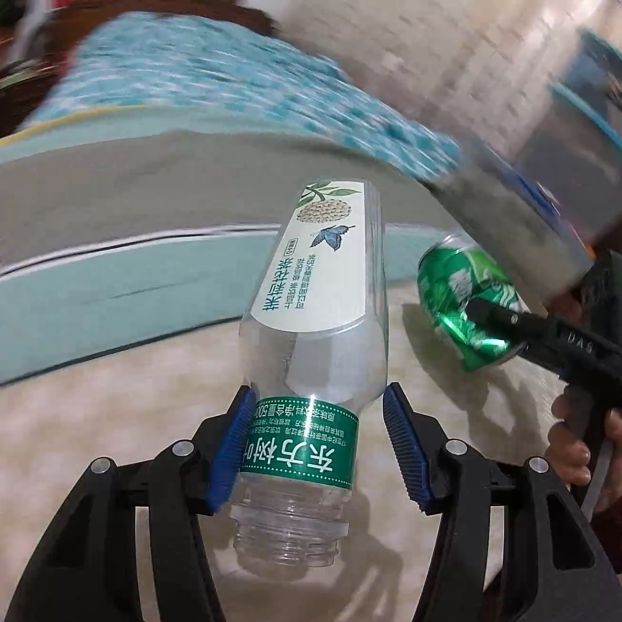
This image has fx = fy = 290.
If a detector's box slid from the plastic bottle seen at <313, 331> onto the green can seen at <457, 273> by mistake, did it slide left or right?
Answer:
right
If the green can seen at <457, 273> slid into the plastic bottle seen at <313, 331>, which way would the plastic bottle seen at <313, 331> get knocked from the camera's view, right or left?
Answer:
left
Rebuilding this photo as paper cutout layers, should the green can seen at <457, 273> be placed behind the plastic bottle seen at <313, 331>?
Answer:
yes
